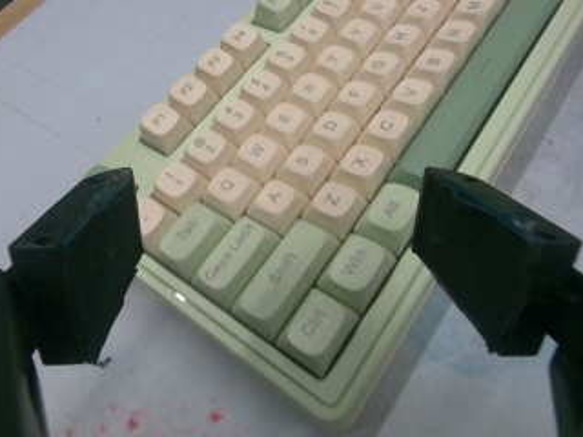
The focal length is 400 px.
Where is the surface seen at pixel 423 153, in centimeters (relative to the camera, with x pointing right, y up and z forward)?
(4.7, 2.3, 14.6)

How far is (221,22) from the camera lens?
25.9cm

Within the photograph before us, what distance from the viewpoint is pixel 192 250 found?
5.45 inches

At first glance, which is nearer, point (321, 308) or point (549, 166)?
point (321, 308)

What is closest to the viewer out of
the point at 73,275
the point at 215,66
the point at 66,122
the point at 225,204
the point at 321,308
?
the point at 73,275

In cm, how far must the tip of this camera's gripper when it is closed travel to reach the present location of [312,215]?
3.4

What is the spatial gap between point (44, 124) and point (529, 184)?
0.879 feet

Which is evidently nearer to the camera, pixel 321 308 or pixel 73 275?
pixel 73 275

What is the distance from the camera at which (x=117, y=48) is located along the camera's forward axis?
0.268m

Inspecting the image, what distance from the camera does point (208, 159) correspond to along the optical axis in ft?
0.508

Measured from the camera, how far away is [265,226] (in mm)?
142

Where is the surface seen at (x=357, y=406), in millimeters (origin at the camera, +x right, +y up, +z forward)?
(20, -56, 120)

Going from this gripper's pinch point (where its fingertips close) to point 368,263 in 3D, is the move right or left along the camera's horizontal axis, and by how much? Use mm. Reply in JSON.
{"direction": "right", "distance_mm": 29}

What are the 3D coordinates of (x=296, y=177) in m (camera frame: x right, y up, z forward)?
(0.001, 0.015, 0.148)

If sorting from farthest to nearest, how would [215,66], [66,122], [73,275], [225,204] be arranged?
1. [66,122]
2. [215,66]
3. [225,204]
4. [73,275]

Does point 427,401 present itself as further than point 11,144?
No

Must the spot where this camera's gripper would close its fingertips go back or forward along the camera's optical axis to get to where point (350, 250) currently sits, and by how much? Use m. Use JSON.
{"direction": "forward", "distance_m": 0.023}

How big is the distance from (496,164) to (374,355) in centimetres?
8.3

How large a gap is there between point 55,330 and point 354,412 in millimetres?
88

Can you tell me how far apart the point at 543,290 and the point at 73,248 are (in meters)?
0.087

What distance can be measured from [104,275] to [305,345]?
0.205ft

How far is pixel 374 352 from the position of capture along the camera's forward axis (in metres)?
0.123

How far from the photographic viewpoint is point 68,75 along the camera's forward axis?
0.864 feet

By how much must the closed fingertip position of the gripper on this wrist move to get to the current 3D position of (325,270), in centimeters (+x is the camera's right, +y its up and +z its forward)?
(1.6, -2.2, 2.6)

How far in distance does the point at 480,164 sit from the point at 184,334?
5.08 inches

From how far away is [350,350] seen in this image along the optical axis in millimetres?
122

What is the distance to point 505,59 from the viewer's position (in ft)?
0.527
